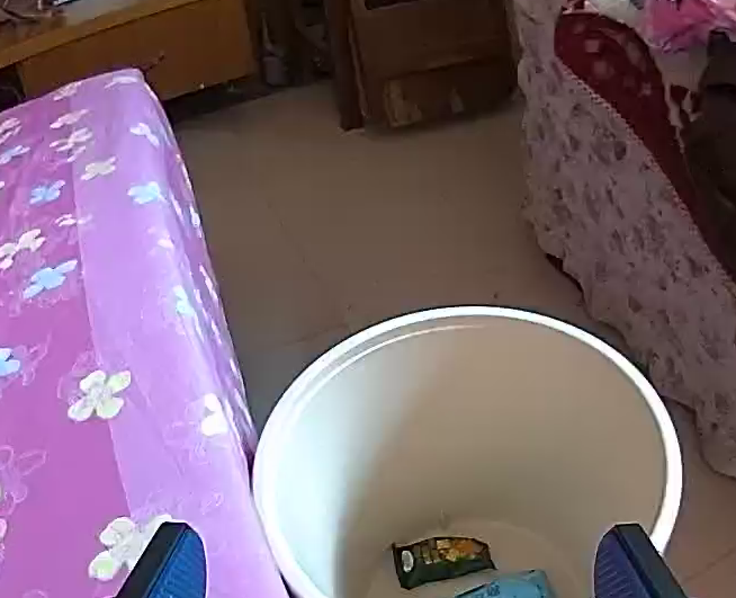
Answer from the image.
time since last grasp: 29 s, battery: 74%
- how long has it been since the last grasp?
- 29 s
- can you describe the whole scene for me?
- a white bin stands on a pale tiled floor with a couple of colorful packages lying at the bottom. to the left is a surface covered in purple fabric with a flower pattern, and to the right is something draped in patterned cloth. brown wooden furniture sits in the background, and two blue gripper tips show at the bottom edge.
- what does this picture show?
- a gripper's view looking down into a white bin with a few packages in it, in a room with floral fabrics and wooden furniture.
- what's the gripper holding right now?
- nothing, it's open and empty
- Where along the depth axis is pixel (669, 162), counting from the camera? Report lengths in mm.
- Depth: 643 mm.
- Which one is closer to the lens, pixel (25, 458) or the cream bucket at (654, 428), in this image?
- Looks like pixel (25, 458).
